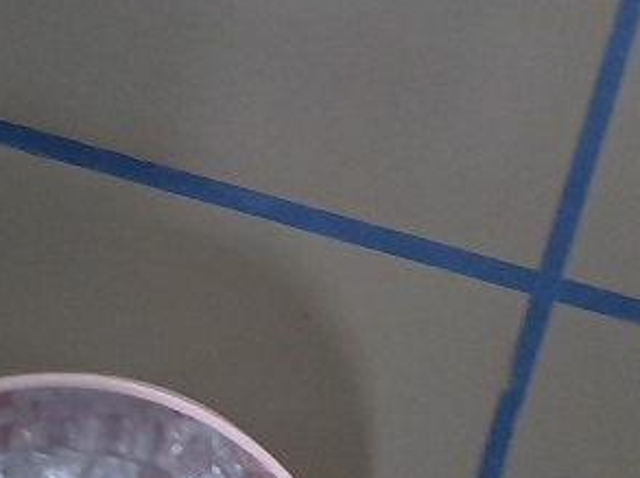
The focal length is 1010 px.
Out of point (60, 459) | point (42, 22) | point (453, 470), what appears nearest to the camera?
point (60, 459)

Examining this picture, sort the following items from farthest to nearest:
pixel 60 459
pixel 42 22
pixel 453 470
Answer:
1. pixel 453 470
2. pixel 42 22
3. pixel 60 459

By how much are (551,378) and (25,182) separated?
22.6cm

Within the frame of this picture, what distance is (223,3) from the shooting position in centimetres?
39.9

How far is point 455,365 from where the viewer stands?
41.8 cm

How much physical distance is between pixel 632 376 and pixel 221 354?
165 mm

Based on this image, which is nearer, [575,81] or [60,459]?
[60,459]

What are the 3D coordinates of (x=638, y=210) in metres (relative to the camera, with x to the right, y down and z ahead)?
(0.128, -0.012, 0.418)

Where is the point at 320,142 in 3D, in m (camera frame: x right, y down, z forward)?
(0.000, -0.039, 0.407)

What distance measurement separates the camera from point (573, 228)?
1.367 feet

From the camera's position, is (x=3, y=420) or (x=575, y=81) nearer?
(x=3, y=420)

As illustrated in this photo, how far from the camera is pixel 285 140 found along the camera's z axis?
406 millimetres

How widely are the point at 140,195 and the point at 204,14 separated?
7.8 cm

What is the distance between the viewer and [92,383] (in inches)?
12.21

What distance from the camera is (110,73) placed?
1.308ft

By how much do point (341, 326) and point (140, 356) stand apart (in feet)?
0.269

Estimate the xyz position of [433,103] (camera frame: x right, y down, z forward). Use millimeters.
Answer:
(46, -55, 408)

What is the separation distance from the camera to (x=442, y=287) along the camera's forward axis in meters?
0.415

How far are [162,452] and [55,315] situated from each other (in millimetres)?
82

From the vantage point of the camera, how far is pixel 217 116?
1.322 ft

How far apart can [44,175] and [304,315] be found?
0.391 ft

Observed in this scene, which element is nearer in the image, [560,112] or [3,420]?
[3,420]

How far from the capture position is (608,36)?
0.411 m
